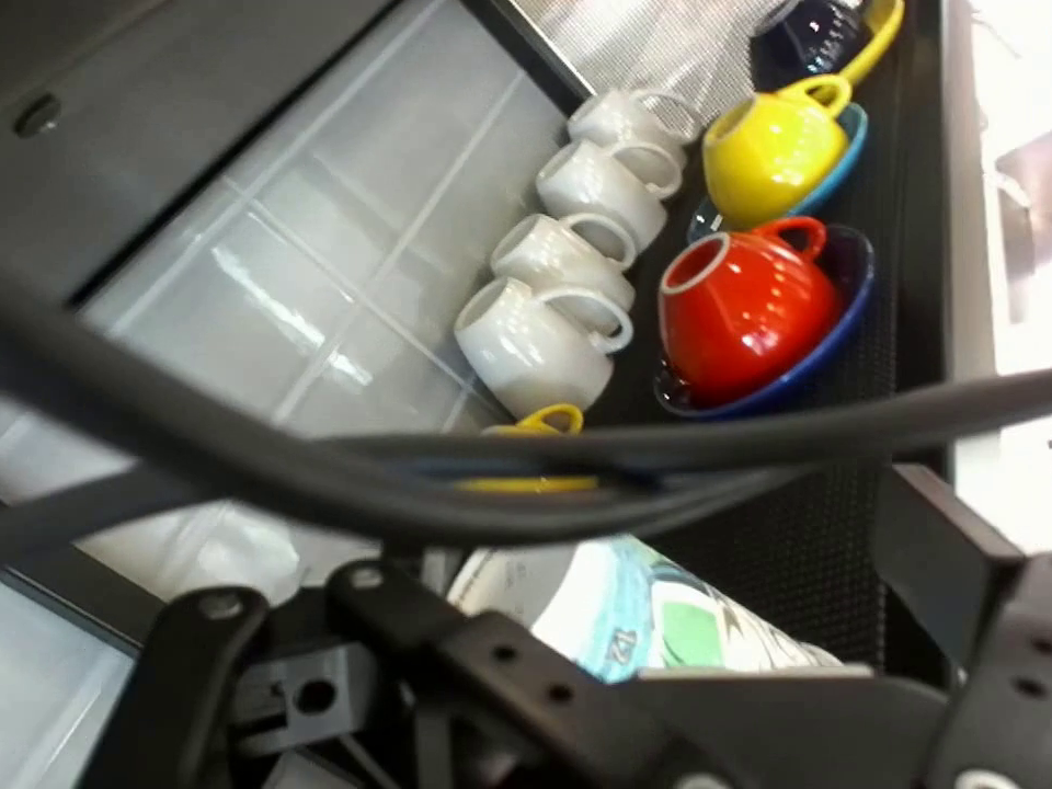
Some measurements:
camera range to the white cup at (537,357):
56.5cm.
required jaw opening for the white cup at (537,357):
11.5cm.
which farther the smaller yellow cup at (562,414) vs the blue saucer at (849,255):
The smaller yellow cup.
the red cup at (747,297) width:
8.8cm.
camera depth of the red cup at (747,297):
39.9cm.
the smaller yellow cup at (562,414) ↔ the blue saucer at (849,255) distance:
20.6cm.
